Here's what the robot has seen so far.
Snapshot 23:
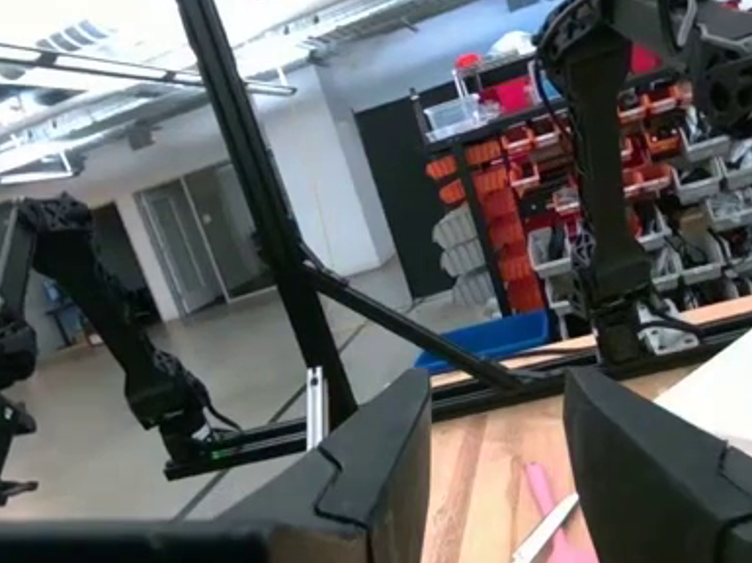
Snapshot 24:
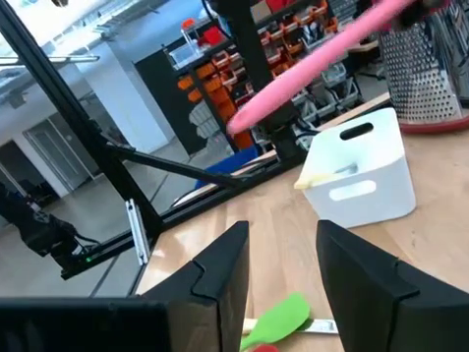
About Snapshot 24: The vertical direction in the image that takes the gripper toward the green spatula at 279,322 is down.
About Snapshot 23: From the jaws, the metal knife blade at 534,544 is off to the right as seen in the photo.
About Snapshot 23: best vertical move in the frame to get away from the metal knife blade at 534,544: up
